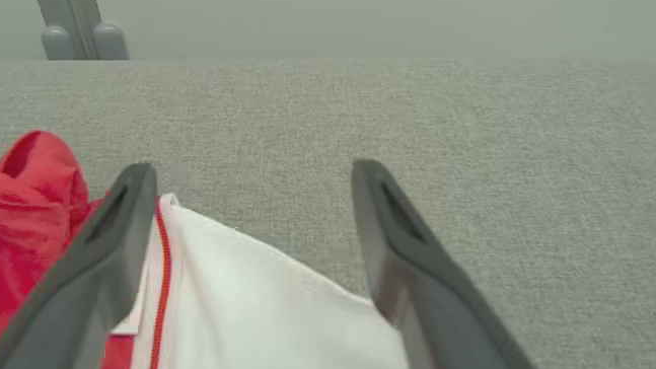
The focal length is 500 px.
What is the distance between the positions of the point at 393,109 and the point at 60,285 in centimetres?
24.5

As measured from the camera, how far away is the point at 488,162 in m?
0.27

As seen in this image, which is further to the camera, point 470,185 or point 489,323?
point 470,185

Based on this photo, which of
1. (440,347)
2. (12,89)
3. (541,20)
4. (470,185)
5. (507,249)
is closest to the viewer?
(440,347)

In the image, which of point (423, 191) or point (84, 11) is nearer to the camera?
point (423, 191)

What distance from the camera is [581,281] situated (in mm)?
224

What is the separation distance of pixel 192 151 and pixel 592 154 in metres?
0.21

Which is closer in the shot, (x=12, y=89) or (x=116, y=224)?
(x=116, y=224)

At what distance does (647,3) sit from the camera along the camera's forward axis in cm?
65.3

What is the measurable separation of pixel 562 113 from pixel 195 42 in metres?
0.46

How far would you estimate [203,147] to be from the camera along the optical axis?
0.26 meters

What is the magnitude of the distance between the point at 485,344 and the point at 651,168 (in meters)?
0.25

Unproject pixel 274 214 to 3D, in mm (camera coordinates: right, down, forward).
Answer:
(-24, 14, 228)

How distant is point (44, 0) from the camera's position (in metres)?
0.56

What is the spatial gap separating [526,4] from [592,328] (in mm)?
527

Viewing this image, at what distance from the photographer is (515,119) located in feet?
0.99

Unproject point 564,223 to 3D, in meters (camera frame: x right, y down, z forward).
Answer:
(0.103, 0.016, 0.245)

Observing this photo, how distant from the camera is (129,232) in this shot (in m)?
0.09

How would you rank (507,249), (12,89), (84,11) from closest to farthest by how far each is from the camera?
(507,249) < (12,89) < (84,11)

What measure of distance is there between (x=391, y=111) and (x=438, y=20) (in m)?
0.39

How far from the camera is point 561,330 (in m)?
0.21

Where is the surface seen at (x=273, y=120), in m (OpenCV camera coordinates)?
(-0.030, -0.036, 0.281)

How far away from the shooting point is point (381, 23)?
63.4cm
